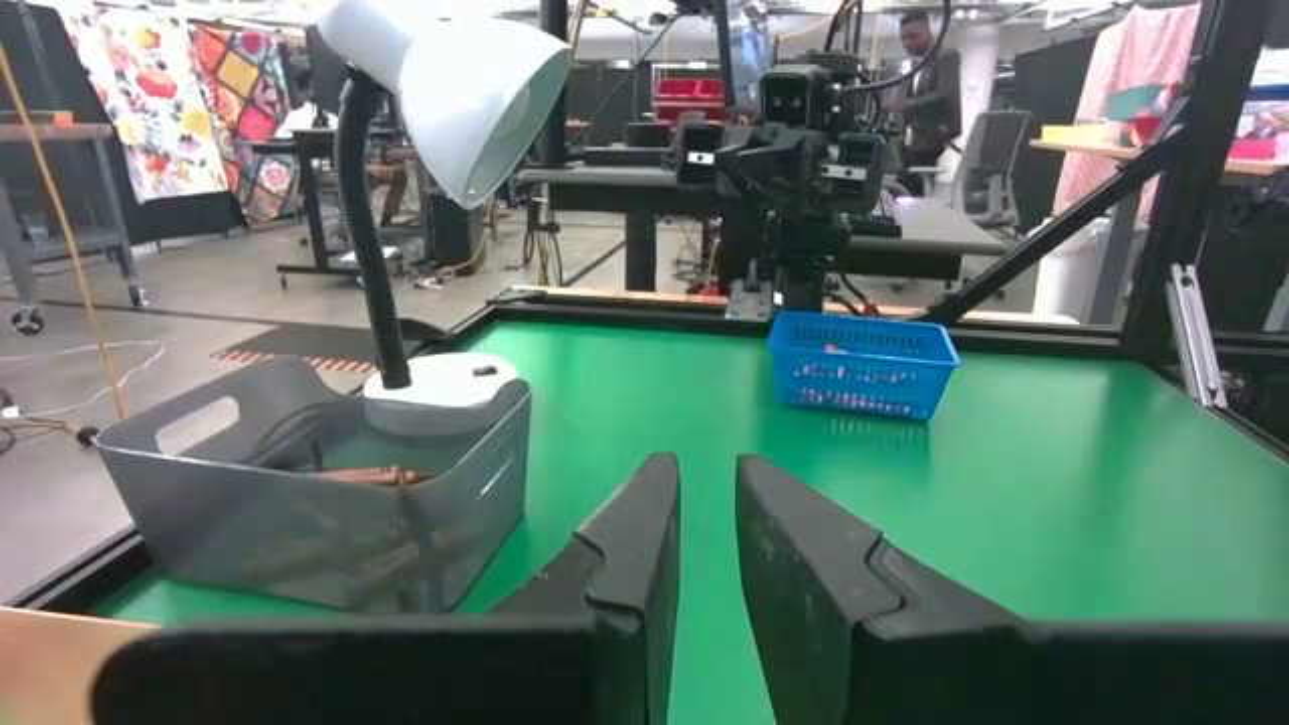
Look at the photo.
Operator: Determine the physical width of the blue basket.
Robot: 13.9 centimeters
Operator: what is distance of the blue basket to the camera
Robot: 53.4 centimeters
